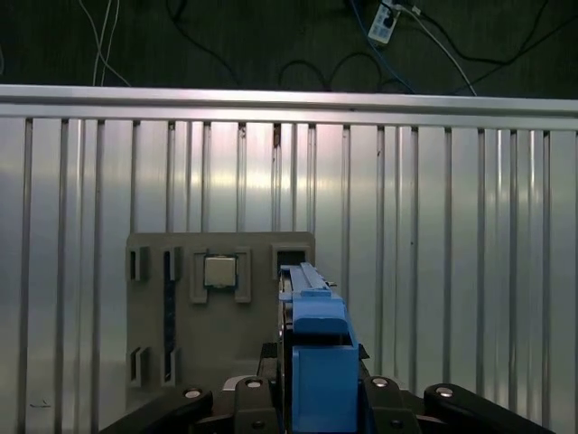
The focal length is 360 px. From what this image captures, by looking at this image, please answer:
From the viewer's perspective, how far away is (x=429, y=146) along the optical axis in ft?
1.369

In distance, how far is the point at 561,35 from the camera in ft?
4.268

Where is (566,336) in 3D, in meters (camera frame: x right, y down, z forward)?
(0.330, 0.136, 0.417)

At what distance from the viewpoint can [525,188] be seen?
42.0 cm

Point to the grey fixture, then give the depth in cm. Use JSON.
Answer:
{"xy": [171, 334], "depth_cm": 38.7}

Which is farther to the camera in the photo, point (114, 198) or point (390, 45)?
point (390, 45)

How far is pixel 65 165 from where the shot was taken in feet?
1.328

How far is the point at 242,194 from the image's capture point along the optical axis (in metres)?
0.409

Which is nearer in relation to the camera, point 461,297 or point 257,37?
point 461,297

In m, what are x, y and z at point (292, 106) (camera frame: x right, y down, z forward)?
(0.006, -0.133, 0.415)

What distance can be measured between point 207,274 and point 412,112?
11.79 inches

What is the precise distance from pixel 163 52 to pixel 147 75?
0.312ft

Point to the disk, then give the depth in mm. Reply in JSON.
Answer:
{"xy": [314, 334], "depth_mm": 116}

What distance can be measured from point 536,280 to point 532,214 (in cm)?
7.8

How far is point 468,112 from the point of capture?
1.380 feet

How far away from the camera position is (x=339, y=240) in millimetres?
411

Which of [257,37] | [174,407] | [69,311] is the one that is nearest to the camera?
[174,407]

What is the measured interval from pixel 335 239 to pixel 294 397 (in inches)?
12.12

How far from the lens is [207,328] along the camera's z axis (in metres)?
0.395
